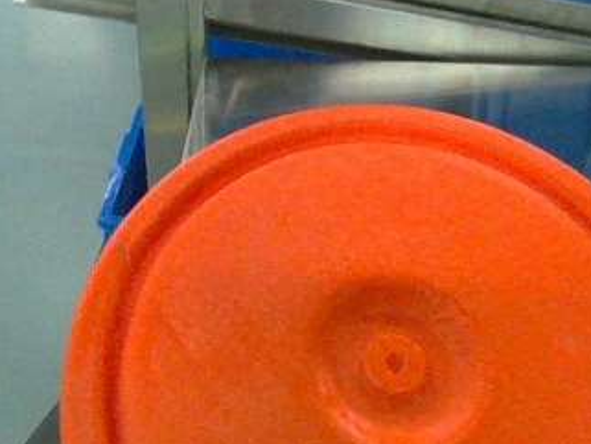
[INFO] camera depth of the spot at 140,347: 0.06 meters
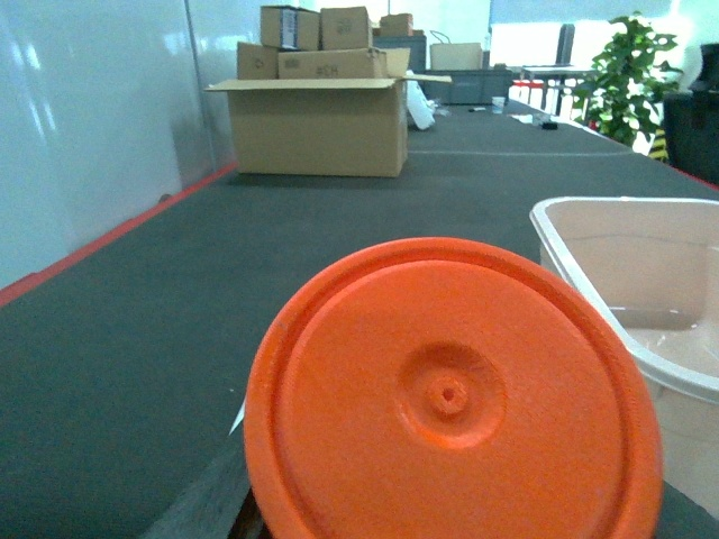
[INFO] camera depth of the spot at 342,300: 0.07 meters
